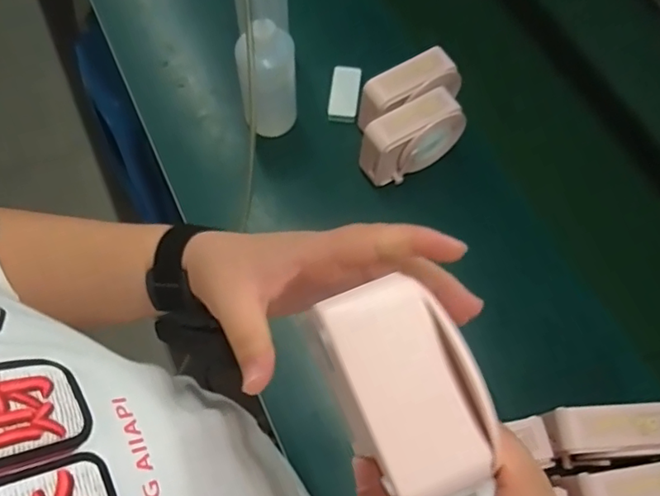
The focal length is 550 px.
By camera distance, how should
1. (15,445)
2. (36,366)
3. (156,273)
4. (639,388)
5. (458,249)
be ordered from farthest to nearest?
1. (639,388)
2. (156,273)
3. (458,249)
4. (36,366)
5. (15,445)

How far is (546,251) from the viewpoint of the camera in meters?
0.723

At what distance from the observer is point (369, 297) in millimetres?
241

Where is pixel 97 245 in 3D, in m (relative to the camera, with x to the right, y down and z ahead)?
(-0.158, -0.001, 0.366)

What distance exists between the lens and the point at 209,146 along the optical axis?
0.874 meters

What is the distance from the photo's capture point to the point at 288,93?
775mm

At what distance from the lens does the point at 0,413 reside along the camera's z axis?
0.191 m

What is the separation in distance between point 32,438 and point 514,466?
0.196 m

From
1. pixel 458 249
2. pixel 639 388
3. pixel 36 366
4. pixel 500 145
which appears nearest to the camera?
pixel 36 366

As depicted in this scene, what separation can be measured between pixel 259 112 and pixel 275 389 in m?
0.363

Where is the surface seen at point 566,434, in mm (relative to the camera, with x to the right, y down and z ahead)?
(237, 189, 563)

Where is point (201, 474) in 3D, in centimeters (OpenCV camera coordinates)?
(-6.2, 10.9, 25.5)

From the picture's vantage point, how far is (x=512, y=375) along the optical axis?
705mm

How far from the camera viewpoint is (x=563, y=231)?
721 mm

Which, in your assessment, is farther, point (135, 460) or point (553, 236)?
point (553, 236)

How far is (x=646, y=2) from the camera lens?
37.52 inches

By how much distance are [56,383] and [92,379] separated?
0.064 feet

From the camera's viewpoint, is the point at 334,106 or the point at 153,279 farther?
the point at 334,106

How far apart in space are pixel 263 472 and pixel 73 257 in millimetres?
192

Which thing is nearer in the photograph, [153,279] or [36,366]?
[36,366]

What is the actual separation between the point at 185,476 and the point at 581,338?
1.939ft

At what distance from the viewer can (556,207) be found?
0.729 metres

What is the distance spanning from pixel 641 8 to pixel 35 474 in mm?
1080
